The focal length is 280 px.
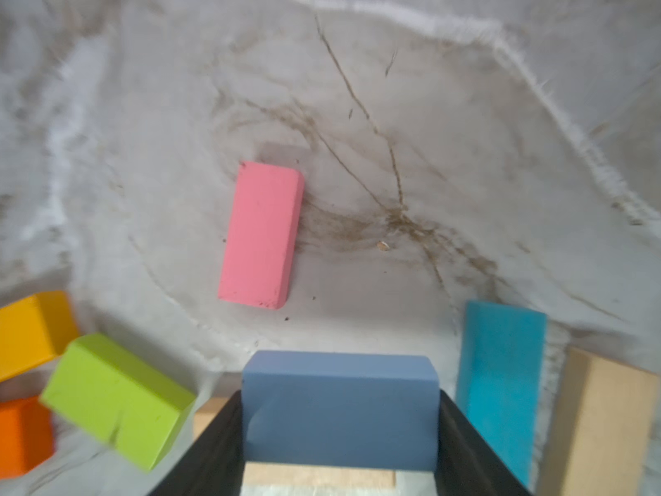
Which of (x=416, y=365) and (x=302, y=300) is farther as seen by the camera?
(x=302, y=300)

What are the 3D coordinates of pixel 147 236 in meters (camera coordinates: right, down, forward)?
(-0.094, -0.006, 0.146)

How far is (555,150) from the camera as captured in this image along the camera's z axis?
13.2cm

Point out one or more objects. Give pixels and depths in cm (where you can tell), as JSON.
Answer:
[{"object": "grey-blue block", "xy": [339, 408], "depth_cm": 8.3}, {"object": "pink block", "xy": [260, 236], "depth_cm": 12.7}, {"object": "green block", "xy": [117, 399], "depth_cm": 12.9}, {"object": "plain wood block", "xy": [318, 476]}]

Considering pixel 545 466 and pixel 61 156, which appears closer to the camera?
pixel 545 466

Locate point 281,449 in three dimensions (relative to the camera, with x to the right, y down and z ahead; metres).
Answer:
(-0.015, 0.057, 0.085)

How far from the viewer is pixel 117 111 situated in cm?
14.9

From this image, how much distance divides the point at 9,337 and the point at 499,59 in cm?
26.4

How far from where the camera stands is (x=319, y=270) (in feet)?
0.456

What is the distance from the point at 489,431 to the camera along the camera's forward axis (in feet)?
0.390

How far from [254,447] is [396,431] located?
43 millimetres

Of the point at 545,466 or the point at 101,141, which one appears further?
the point at 101,141

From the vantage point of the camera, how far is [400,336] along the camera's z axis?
0.444ft

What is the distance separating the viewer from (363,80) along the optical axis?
0.461ft

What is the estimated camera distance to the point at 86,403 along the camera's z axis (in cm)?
13.0

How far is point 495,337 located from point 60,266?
21.5 centimetres

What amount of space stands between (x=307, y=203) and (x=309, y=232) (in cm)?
1.3

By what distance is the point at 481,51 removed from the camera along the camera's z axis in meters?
0.137
